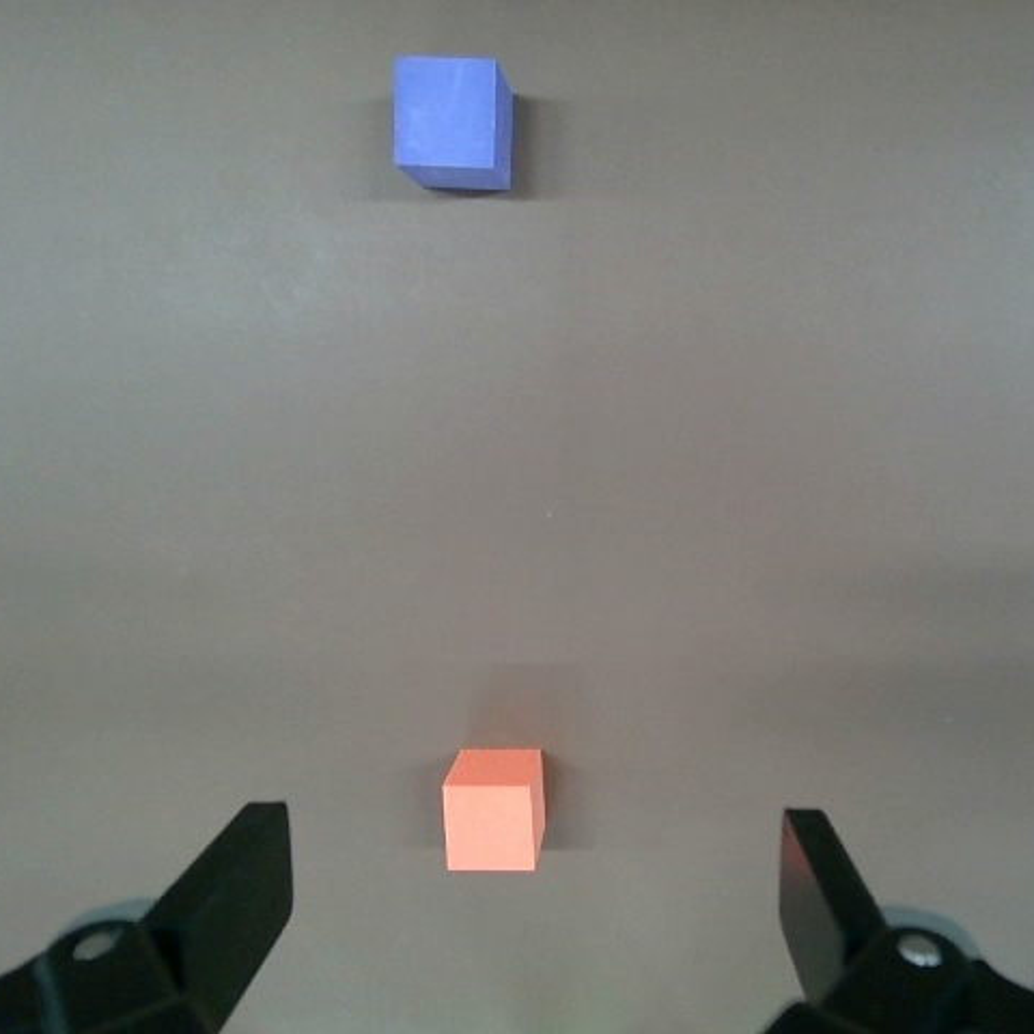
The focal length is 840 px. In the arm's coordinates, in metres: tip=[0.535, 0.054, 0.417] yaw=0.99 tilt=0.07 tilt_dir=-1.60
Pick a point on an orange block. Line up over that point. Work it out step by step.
Orange block: pixel (496, 808)
Going straight down, the gripper lands at: (612, 514)
Offset right in the picture ≈ -0.077 m
Offset up in the picture ≈ -0.192 m
Picture right, in the arm's axes = (cos(yaw), sin(yaw)) = (cos(0.99), sin(0.99)) = (0.549, 0.836)
Picture up, in the arm's axes = (-sin(yaw), cos(yaw)) = (-0.836, 0.549)
Move = offset right · picture right + offset up · picture up = -0.077 · (0.549, 0.836) + (-0.192) · (-0.836, 0.549) = (0.118, -0.170) m
Target = tip + move = (0.535, 0.054) + (0.118, -0.170) = (0.653, -0.116) m
Distance to move = √(0.118² + (-0.170)²) = 0.207 m
Already lined up (within 0.02 m)? 0.207 ≥ 0.02, so no
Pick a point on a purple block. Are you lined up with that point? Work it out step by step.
Purple block: pixel (451, 121)
Going straight down, the gripper lands at: (612, 514)
Offset right in the picture ≈ -0.089 m
Offset up in the picture ≈ 0.241 m
Picture right, in the arm's axes = (cos(yaw), sin(yaw)) = (cos(0.99), sin(0.99)) = (0.549, 0.836)
Picture up, in the arm's axes = (-sin(yaw), cos(yaw)) = (-0.836, 0.549)
Move = offset right · picture right + offset up · picture up = -0.089 · (0.549, 0.836) + 0.241 · (-0.836, 0.549) = (-0.250, 0.058) m
Target = tip + move = (0.535, 0.054) + (-0.250, 0.058) = (0.285, 0.112) m
Distance to move = √((-0.250)² + 0.058²) = 0.257 m
Lined up (within 0.02 m)? 0.257 ≥ 0.02, so no
